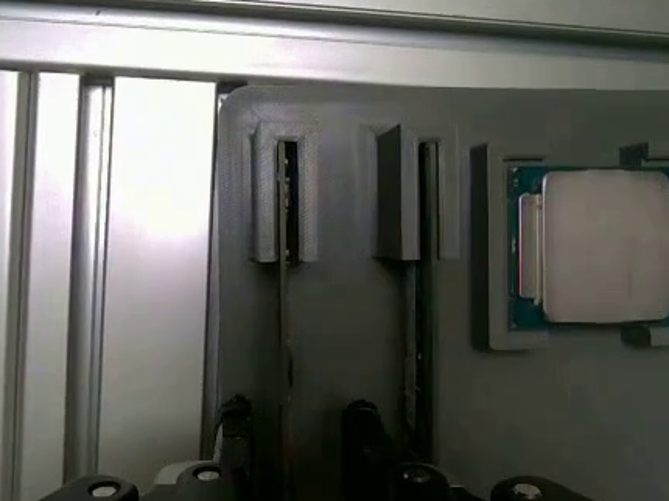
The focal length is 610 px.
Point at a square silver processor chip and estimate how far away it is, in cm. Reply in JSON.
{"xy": [601, 257], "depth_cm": 16.6}
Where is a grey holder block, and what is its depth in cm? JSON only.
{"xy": [269, 133], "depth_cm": 15.3}
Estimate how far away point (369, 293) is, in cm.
17.4
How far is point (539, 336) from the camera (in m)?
0.167
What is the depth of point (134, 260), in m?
0.179
